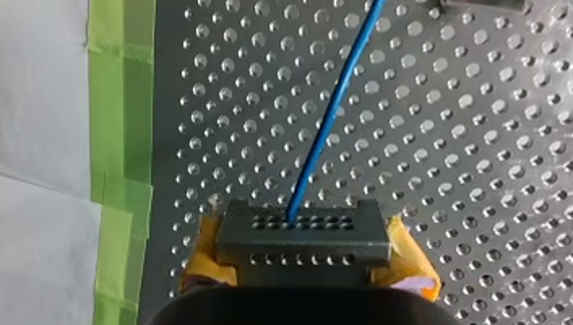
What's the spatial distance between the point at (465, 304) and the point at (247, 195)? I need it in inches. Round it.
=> 7 in
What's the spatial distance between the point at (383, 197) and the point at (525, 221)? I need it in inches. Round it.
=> 4 in
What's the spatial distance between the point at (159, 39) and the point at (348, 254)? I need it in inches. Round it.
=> 11 in
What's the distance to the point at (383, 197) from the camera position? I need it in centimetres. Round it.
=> 34 cm
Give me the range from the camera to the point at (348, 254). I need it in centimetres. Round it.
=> 12 cm
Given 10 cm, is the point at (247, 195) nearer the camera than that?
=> No
